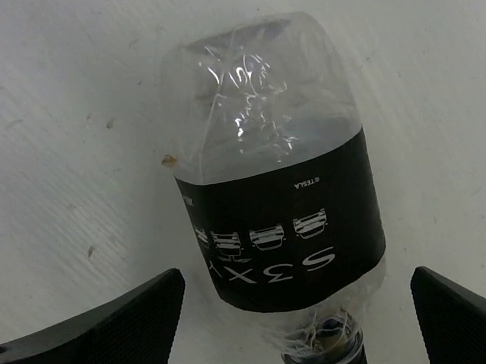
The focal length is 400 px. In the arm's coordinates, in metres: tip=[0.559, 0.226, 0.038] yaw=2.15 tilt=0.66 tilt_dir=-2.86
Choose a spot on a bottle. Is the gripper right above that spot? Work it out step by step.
Bottle: at (274, 178)
Going straight down, the gripper lands at: (297, 264)
Gap right in the image: about -0.014 m
Gap up in the image: about 0.039 m
Image right, in the arm's axes = (cos(yaw), sin(yaw)) = (cos(2.15), sin(2.15)) = (-0.547, 0.837)
Image up, in the arm's axes = (-sin(yaw), cos(yaw)) = (-0.837, -0.547)
Move = gap right * image right + gap up * image up = -0.014 * (-0.547, 0.837) + 0.039 * (-0.837, -0.547) = (-0.025, -0.033) m
Target = tip + move = (0.559, 0.226) + (-0.025, -0.033) = (0.534, 0.193) m
Distance to move = sqrt((-0.025)^2 + (-0.033)^2) = 0.041 m
Lined up (within 0.02 m)? 0.041 >= 0.02, so no
